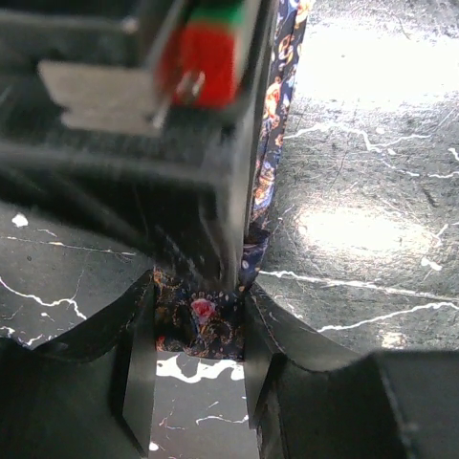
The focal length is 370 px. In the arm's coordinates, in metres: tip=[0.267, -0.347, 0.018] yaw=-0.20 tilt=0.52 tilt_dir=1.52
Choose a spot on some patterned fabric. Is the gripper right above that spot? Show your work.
Patterned fabric: pixel (199, 324)
Where the gripper would land: (203, 281)
Offset right in the image ≈ 0.001 m
Offset up in the image ≈ -0.006 m
Image right, in the arm's axes = (cos(yaw), sin(yaw)) = (cos(-0.20), sin(-0.20)) = (0.980, -0.199)
Image up, in the arm's axes = (-sin(yaw), cos(yaw)) = (0.199, 0.980)
Move = offset right × image right + offset up × image up = 0.001 × (0.980, -0.199) + (-0.006) × (0.199, 0.980) = (0.000, -0.006) m
Target = tip + move = (0.267, -0.347) + (0.000, -0.006) = (0.267, -0.353) m
Distance to move = √(0.000² + (-0.006)²) = 0.006 m
Lined up (within 0.02 m)? 0.006 < 0.02, so yes
